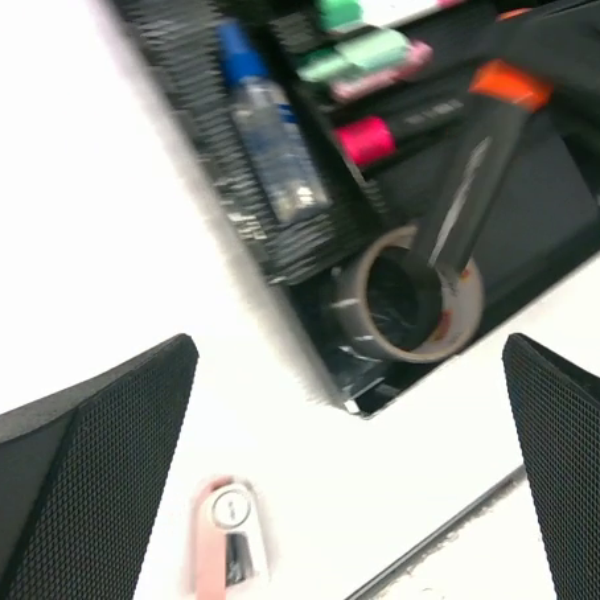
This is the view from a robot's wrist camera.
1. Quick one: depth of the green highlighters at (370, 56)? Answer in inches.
I'd estimate 13.4 in.
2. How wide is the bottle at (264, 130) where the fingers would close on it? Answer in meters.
Somewhere near 0.036 m.
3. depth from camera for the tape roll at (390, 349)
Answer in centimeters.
It's 30.4 cm away.
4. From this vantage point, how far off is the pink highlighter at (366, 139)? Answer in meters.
It's 0.343 m away.
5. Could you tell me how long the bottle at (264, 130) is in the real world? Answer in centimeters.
Roughly 13.0 cm.
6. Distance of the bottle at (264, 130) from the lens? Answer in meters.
Its depth is about 0.312 m.
